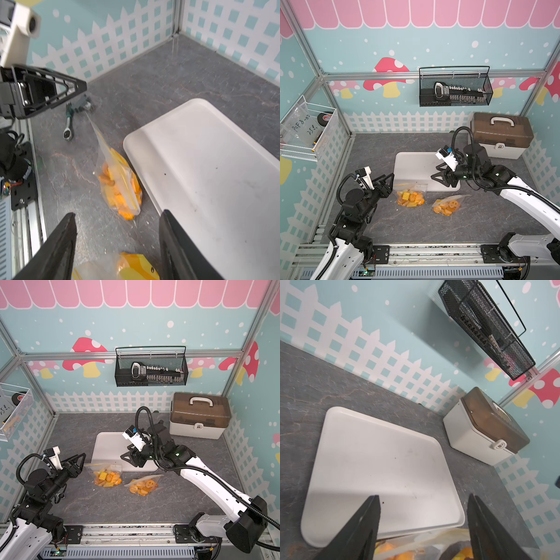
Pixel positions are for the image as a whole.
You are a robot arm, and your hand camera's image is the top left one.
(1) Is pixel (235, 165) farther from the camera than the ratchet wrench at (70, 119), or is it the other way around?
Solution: The ratchet wrench at (70, 119) is more distant.
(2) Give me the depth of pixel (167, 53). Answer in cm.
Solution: The camera is 63.8 cm from pixel (167, 53).
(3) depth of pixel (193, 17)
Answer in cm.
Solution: Estimated at 66.2 cm.
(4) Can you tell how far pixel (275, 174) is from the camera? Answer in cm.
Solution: Pixel (275, 174) sits about 38.1 cm away.
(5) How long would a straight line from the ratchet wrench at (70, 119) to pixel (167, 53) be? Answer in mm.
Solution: Roughly 450 mm in a straight line.
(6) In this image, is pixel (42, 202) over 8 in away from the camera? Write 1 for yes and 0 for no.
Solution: 1
